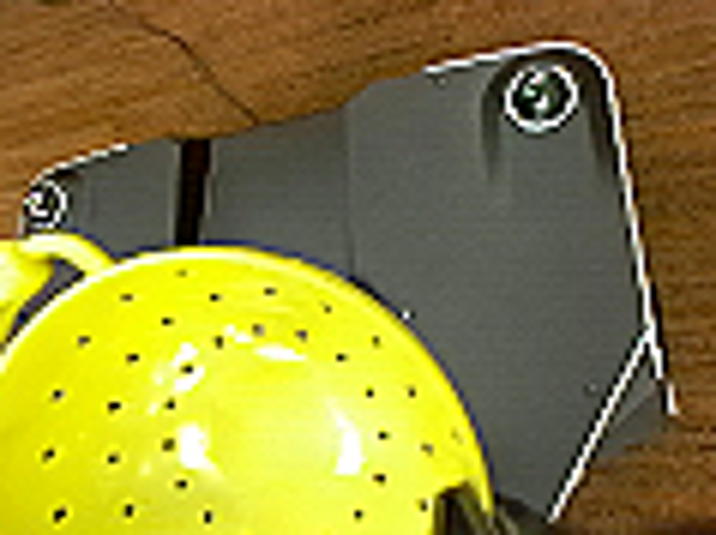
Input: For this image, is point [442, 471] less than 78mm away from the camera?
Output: no
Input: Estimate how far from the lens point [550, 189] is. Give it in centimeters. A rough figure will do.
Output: around 42cm
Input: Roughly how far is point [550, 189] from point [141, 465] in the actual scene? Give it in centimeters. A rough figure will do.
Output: around 36cm
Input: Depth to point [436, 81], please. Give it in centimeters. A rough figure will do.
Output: around 48cm
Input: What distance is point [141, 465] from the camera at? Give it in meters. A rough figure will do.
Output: around 0.14m
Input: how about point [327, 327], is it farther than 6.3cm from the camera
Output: yes
